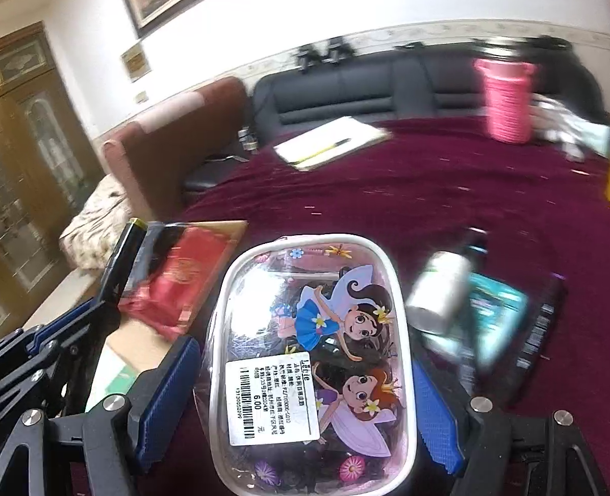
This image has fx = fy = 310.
(1) closer one? the notebook at (x=333, y=140) / the teal packet at (x=499, y=317)
Tell me briefly.
Solution: The teal packet, by the look of it.
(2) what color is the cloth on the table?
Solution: dark maroon
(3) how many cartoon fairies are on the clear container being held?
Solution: two
(4) So which is further, the pink cup at (x=506, y=99) or the white bottle at (x=440, y=291)? Answer in a sentence.
Solution: The pink cup sits farther back.
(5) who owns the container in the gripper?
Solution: can't tell from the photo
(6) Tell me the distance between the white bottle at (x=440, y=291) and the surface at (x=36, y=306). Answer in a sentence.
Solution: That's roughly 3.27 m.
